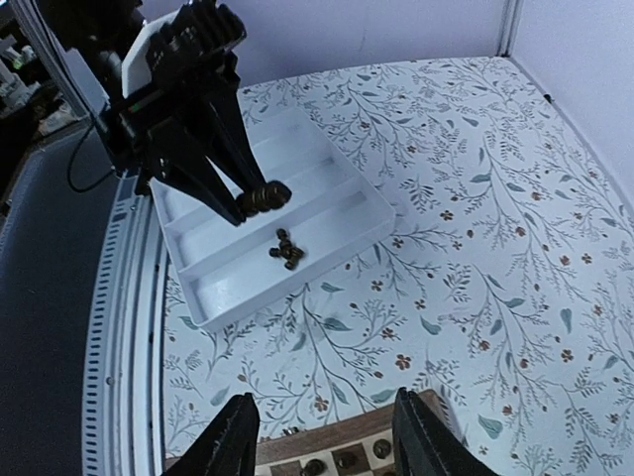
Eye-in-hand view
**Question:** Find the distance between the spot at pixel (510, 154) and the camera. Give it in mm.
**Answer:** 463 millimeters

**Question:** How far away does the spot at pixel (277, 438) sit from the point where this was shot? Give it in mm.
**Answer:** 284 millimeters

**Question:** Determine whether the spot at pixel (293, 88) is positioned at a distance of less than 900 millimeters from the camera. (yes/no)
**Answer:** yes

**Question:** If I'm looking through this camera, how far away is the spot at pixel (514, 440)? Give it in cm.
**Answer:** 26.6 centimeters

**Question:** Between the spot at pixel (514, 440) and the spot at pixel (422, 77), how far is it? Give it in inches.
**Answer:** 24.1 inches

